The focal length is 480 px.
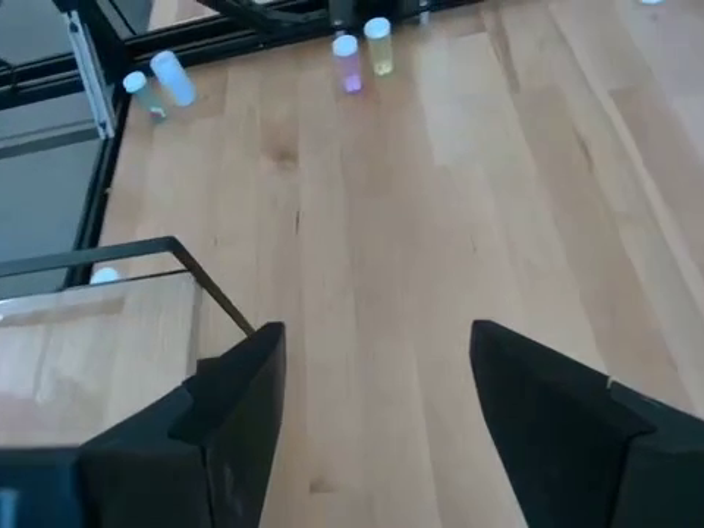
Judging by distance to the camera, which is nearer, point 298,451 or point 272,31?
point 298,451

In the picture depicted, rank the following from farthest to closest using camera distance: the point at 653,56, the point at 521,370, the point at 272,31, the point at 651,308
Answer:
1. the point at 272,31
2. the point at 653,56
3. the point at 651,308
4. the point at 521,370

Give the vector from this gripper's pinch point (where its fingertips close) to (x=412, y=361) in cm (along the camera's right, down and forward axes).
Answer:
(4.3, 6.3, 28.4)

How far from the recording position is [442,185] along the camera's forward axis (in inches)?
18.63

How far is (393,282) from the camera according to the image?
431 millimetres

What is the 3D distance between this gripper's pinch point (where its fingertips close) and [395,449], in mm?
283

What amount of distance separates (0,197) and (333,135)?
1.727 meters

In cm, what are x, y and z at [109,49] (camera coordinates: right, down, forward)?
(-32.4, -28.7, 60.7)

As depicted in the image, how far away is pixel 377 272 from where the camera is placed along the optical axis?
44.0 centimetres

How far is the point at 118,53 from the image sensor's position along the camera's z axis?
2.024 feet

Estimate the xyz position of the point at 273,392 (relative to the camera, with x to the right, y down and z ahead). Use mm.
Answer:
(-15, 24, 88)

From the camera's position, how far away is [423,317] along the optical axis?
41.0 cm

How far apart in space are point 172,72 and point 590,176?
487 millimetres

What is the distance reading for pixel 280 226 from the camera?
48.5 cm

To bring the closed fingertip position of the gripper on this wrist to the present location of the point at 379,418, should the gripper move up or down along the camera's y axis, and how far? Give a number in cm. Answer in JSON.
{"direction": "down", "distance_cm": 10.6}

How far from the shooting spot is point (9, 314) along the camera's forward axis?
30.8 cm

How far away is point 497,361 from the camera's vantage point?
9.1 centimetres

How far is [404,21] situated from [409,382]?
1.532ft

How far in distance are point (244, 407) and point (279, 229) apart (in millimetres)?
421

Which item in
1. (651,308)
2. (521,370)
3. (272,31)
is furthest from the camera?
(272,31)

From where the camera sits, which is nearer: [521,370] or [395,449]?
[521,370]

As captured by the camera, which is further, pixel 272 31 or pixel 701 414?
pixel 272 31

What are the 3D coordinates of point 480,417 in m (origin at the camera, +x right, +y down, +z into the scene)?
(0.098, 0.117, 0.363)

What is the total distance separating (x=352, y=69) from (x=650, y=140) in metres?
0.313

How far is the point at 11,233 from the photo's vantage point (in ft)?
5.099

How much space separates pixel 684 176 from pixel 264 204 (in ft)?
1.317

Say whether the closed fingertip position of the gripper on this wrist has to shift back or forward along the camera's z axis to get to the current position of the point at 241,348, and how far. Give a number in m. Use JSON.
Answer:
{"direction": "back", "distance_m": 0.022}
